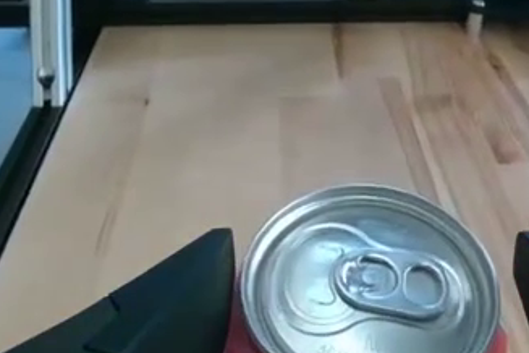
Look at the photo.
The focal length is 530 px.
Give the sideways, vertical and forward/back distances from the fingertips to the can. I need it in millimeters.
5 mm left / 7 mm down / 22 mm back.
